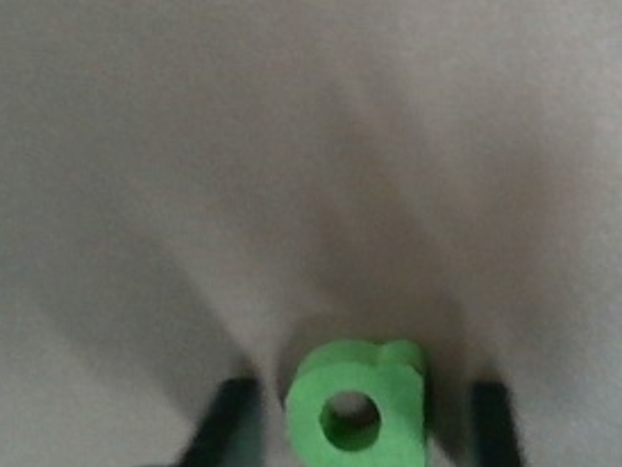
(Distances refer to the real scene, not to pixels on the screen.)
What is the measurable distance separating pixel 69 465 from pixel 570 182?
0.106 metres

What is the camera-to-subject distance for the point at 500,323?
15.0cm

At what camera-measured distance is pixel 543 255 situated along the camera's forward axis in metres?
0.145

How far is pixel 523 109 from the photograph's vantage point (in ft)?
0.446

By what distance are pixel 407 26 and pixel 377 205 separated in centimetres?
3.0

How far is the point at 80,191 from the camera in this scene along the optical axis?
153 mm

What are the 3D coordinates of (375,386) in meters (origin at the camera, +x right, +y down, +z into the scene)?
(0.011, 0.025, 0.149)

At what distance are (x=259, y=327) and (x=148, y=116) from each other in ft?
0.135

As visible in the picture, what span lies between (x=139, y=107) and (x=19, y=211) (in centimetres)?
2.9

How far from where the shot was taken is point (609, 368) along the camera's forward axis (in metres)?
0.150

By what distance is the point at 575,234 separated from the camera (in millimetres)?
142

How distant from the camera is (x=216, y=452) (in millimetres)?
142

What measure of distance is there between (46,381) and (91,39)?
0.064m

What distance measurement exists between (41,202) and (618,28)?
0.099 metres

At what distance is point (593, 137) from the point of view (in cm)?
13.6

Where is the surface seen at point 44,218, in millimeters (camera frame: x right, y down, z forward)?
(-45, -3, 156)

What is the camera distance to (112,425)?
0.169 m

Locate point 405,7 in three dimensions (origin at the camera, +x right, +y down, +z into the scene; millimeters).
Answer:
(15, -35, 133)
